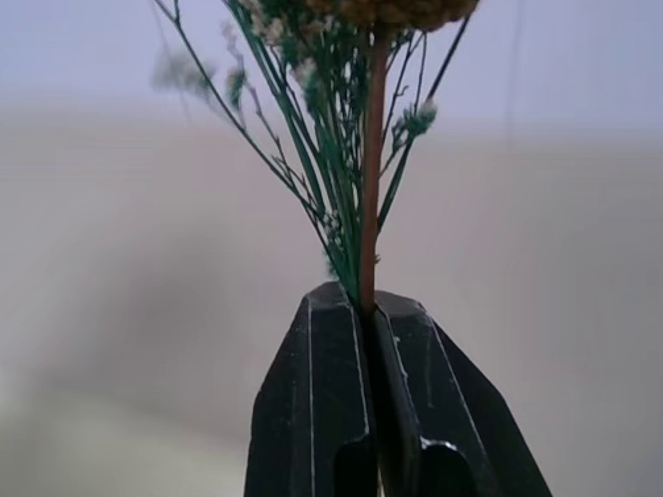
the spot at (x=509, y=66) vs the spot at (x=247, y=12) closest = spot at (x=247, y=12)
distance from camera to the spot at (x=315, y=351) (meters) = 0.072
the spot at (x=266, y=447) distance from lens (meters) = 0.060
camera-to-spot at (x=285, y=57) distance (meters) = 0.086
